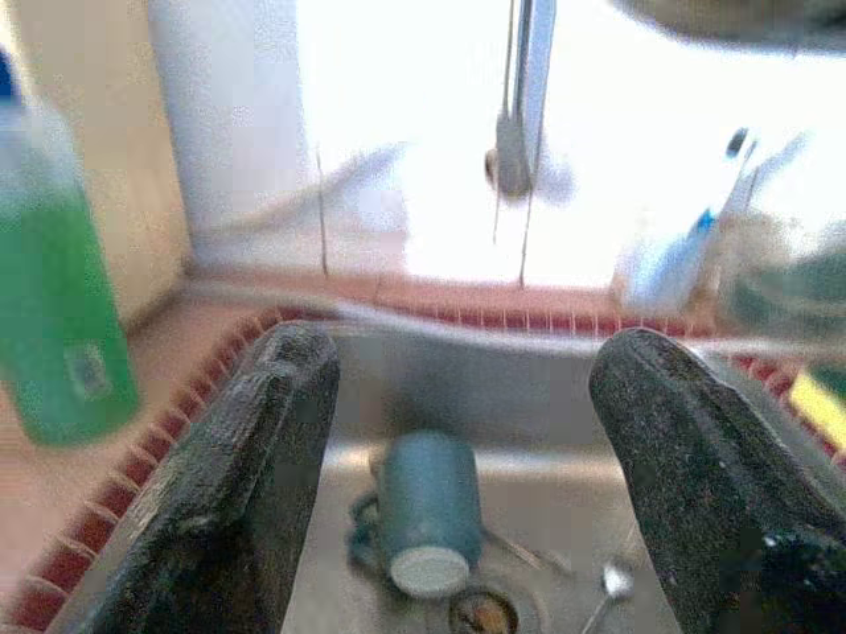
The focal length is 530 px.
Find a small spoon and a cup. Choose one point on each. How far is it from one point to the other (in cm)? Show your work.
Small spoon: at (611, 583), depth ~ 39.9 cm
Cup: at (427, 510), depth ~ 37.3 cm
Difference in the image plane ~ 15.5 cm
Depth difference = 39.9 - 37.3 = 2.6 cm
Distance = sqrt(difference in the image plane**2 + depth difference**2) = sqrt(15.5**2 + 2.6**2) = 15.7 cm
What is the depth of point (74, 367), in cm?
27.1
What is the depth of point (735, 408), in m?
0.072
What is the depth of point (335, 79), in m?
0.434
